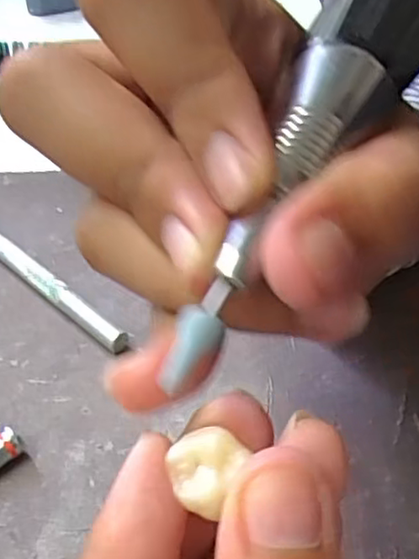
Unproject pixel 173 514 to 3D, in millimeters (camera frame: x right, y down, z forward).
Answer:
(-5, 32, 88)

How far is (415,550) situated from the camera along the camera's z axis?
178 mm

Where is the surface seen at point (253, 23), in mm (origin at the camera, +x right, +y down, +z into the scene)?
(8, -49, 128)

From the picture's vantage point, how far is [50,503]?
18.0 centimetres

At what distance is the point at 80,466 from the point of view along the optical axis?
0.189m

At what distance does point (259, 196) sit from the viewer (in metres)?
0.101

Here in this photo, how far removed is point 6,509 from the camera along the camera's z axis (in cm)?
17.8

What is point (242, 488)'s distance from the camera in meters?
0.085

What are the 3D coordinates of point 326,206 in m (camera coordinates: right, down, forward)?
(0.018, -0.011, 0.100)

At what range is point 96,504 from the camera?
18.1 centimetres

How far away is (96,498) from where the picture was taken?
0.182 m

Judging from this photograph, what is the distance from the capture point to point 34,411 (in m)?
0.202
